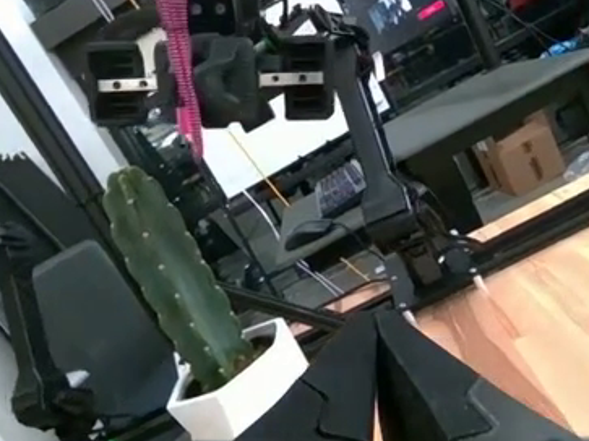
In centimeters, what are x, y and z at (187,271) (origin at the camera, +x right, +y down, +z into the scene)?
(-10.2, 5.0, 51.0)

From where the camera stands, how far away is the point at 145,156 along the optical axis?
145.70 inches

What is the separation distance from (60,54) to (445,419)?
4099 millimetres

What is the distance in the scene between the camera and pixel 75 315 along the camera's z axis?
203.8 centimetres

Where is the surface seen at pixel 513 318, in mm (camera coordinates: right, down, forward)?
(258, 115, 595)

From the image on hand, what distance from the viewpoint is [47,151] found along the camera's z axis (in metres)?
0.718

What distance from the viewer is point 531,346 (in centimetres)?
53.1

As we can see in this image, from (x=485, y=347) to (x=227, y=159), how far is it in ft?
9.963

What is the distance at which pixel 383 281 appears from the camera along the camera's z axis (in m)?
0.889

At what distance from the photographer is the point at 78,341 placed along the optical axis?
1993mm

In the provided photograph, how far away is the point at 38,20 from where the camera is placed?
3633 mm

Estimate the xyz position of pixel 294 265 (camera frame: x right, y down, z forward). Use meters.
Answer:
(0.002, 0.100, 1.166)

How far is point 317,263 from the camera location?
1163 millimetres

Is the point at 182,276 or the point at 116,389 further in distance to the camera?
the point at 116,389

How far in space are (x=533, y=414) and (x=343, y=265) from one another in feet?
3.696

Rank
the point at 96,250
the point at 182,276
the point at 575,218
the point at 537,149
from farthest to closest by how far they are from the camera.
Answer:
the point at 537,149 → the point at 96,250 → the point at 575,218 → the point at 182,276

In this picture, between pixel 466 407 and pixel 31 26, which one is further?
pixel 31 26

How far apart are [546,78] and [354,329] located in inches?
45.83

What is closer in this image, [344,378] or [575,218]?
[344,378]

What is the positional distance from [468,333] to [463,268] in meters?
0.133

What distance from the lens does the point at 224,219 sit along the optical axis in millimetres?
3567

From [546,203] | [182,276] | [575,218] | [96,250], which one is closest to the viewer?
[182,276]

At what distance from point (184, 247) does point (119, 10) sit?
3.564 m
